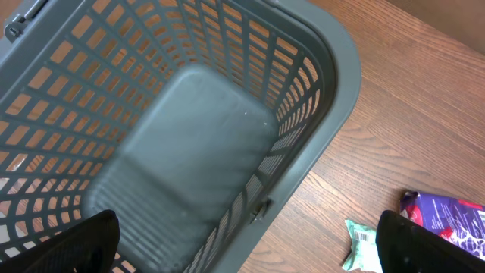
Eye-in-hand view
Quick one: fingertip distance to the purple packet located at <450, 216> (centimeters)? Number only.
43.1
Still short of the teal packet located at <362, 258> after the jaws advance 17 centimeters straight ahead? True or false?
true
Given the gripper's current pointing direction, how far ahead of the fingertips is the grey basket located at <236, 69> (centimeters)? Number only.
33.5
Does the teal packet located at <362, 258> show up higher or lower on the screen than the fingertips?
lower
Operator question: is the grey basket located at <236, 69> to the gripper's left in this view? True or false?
true
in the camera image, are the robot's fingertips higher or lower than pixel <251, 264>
higher
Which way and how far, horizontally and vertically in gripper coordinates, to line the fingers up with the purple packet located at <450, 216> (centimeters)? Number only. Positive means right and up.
31.7, -20.1
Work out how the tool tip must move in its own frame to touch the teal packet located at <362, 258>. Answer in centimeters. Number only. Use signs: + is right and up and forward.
20.4, -29.8, 21.3
